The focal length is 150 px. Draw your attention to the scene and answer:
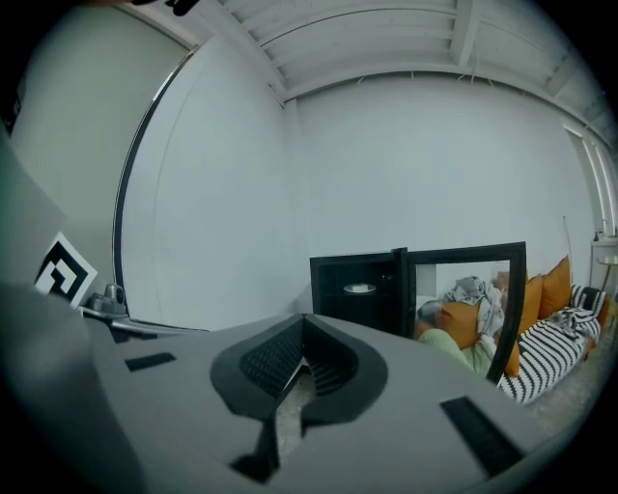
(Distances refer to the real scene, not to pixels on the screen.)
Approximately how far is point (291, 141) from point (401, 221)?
1184 mm

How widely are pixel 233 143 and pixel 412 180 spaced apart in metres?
1.18

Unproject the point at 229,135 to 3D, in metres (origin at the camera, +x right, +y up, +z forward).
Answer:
(-0.442, 0.615, 0.646)

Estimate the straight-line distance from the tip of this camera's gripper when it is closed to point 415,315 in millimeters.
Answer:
522

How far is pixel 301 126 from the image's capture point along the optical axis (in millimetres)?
1211

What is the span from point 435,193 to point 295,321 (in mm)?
1202

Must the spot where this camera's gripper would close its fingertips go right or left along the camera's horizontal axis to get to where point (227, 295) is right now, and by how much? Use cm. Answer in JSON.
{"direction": "left", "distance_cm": 35.6}

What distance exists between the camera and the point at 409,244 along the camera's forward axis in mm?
856

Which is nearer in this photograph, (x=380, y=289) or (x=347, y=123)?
(x=380, y=289)

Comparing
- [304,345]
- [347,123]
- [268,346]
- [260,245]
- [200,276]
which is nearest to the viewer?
[268,346]

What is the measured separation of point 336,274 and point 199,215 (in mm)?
663

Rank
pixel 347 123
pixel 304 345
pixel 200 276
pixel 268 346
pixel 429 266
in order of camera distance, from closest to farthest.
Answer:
pixel 268 346 < pixel 304 345 < pixel 429 266 < pixel 200 276 < pixel 347 123

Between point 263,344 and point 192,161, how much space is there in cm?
74.1

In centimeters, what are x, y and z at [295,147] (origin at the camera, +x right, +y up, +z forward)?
(-11.2, 90.0, 119.1)

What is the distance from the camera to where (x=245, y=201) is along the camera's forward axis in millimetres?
756

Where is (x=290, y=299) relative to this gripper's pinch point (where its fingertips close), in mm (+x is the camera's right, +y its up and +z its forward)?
(-127, -353, 937)

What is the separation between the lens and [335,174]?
1.07 m

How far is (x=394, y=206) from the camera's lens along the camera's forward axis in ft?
2.95

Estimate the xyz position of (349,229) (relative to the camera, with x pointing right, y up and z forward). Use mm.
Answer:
(290, 114, 1011)

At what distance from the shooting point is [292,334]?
0.300ft

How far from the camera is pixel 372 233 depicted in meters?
0.95

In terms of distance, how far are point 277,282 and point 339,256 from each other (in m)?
0.53

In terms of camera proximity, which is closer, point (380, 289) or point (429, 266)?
point (429, 266)

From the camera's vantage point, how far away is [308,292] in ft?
3.54

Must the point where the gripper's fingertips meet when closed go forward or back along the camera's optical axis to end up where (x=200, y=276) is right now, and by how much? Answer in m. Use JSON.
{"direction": "forward", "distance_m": 0.381}

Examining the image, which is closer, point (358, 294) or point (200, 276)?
point (200, 276)

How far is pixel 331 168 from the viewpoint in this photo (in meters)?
1.08
